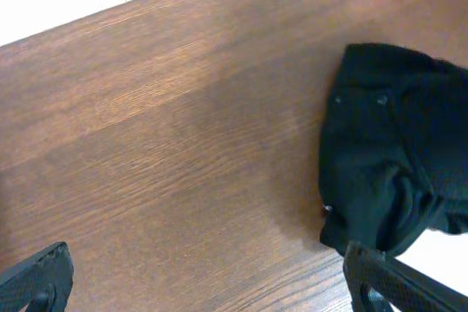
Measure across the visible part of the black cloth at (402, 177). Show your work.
Physical size ≈ 22.4 cm
Edges: (402, 48), (402, 251)
Size in pixels = 251 − 48 = 203 px
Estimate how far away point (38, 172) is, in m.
0.311
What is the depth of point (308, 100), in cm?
35.1
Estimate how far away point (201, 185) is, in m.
0.321
